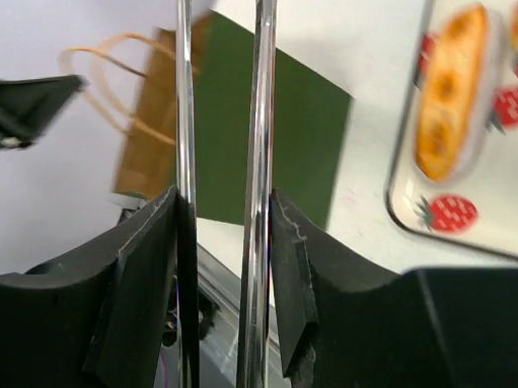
Input: Which direction, right or left, would the bun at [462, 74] travel in this view if relocated to the gripper's other side? Answer in JSON.
Output: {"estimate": "left"}
Input: From the camera's perspective, if the gripper moves sideways to knock the bun aside, is the gripper side farthest from the bun its left or right? Answer in JSON.
Output: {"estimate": "left"}
